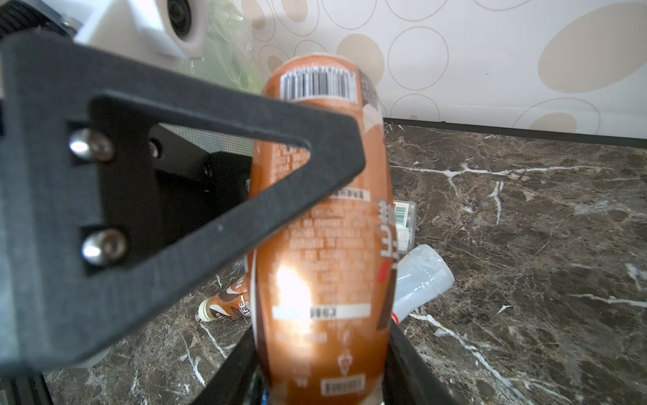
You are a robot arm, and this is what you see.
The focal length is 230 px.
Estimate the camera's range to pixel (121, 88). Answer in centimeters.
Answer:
I'd say 5.1 centimeters.
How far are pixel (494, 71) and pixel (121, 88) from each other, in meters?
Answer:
Approximately 0.479 meters.
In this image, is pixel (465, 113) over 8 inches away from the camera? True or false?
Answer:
True.
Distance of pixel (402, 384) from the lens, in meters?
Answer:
It's 0.066 meters away.
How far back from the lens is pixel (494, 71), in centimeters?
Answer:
It's about 36.3 centimeters away.
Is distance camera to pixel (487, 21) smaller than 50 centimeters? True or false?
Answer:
True.
